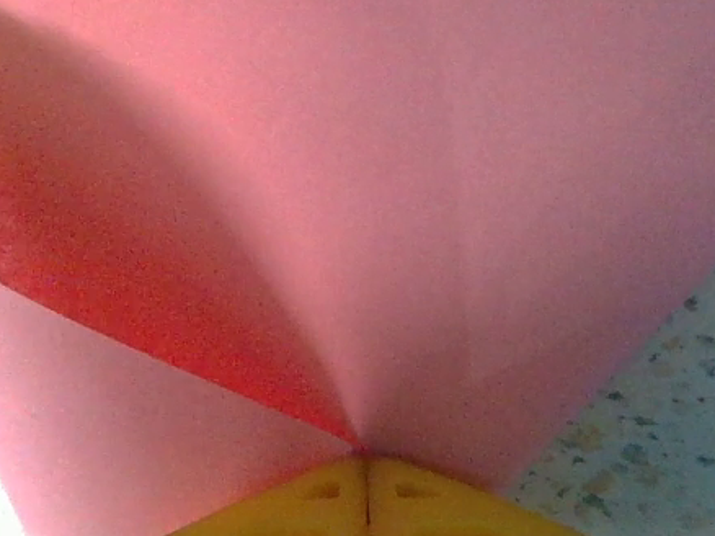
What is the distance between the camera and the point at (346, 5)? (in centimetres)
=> 6.8 centimetres
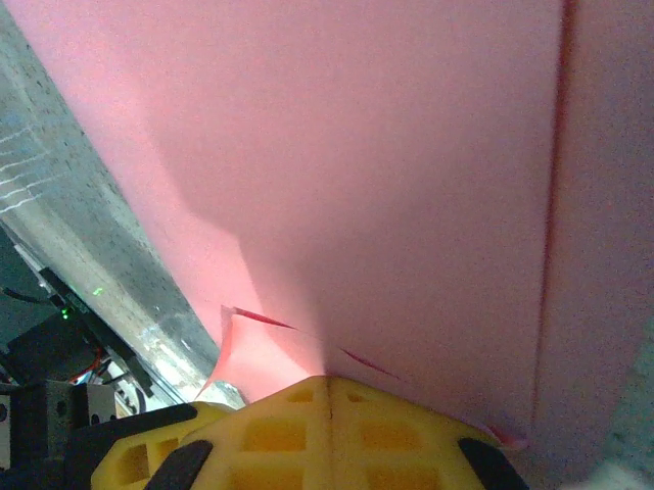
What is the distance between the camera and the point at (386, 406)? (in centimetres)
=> 7.5 centimetres
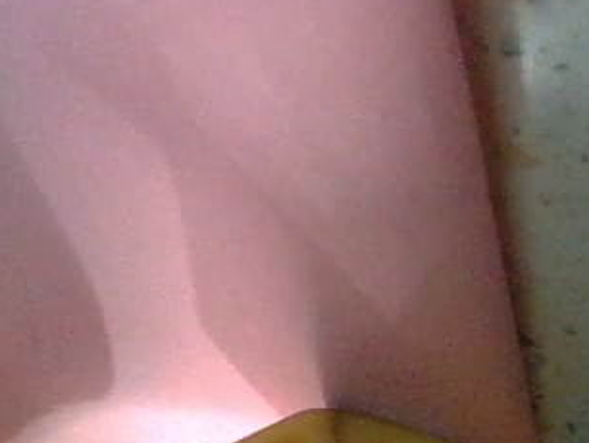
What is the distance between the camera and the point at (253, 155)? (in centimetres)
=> 6.9 centimetres
